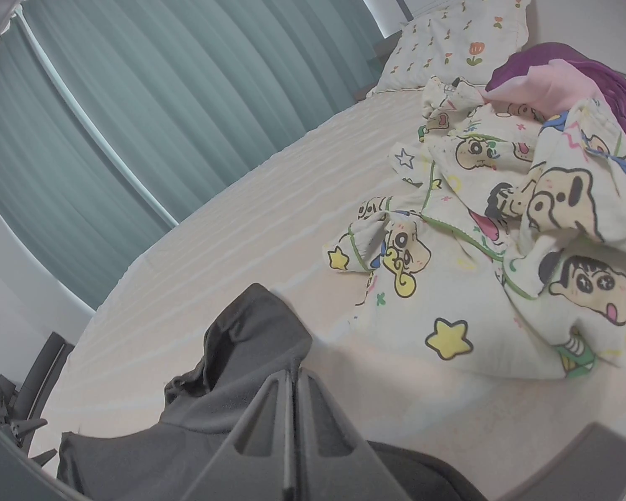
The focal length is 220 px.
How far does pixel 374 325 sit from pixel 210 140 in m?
1.370

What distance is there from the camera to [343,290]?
6.99 inches

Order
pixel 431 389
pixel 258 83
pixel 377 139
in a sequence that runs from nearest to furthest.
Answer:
1. pixel 431 389
2. pixel 377 139
3. pixel 258 83

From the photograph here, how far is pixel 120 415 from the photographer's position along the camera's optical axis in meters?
0.172

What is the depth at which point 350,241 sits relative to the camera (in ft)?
0.530

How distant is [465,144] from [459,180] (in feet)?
0.096

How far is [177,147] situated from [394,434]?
1.496 metres

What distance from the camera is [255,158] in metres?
1.244

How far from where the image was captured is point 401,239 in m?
0.134

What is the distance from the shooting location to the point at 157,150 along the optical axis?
3.468ft

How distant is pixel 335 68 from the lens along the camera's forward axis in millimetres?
1062

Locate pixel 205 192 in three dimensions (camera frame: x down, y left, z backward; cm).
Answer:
(-38.1, 68.5, -127.6)

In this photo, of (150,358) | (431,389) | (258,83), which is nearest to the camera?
(431,389)

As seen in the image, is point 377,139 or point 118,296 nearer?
point 377,139

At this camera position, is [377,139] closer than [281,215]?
No

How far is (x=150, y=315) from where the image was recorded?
344 millimetres

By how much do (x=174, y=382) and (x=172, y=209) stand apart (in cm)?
144.8

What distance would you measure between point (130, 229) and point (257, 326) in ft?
5.560

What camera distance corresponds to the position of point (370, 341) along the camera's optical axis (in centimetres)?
12.8

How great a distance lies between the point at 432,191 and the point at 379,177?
139mm

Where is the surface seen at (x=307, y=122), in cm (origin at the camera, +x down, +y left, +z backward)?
(-76.8, 1.7, -120.3)

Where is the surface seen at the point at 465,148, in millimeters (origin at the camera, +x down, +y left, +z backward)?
(-75, -114, -137)

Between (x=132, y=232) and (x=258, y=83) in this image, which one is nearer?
(x=258, y=83)
